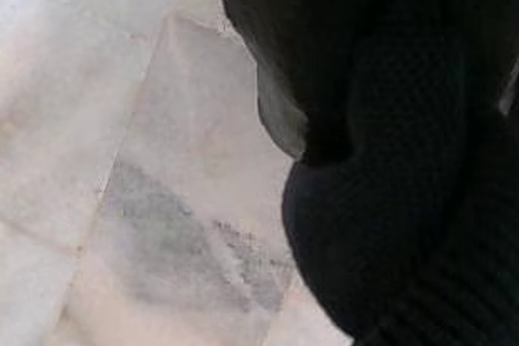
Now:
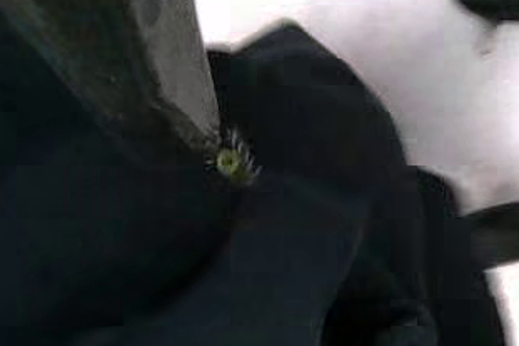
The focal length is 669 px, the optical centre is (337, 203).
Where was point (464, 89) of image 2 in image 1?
hidden
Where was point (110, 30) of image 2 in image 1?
on the gripper
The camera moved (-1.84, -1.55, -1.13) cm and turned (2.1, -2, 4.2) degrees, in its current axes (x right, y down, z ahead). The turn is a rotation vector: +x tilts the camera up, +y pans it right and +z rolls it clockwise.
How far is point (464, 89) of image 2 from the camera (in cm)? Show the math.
Match in image 1: hidden, so can't triangulate
Depth ≈ 68.9 cm
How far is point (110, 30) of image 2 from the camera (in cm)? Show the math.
Match in image 1: it moves with the camera, so can't triangulate
Depth ≈ 6.3 cm
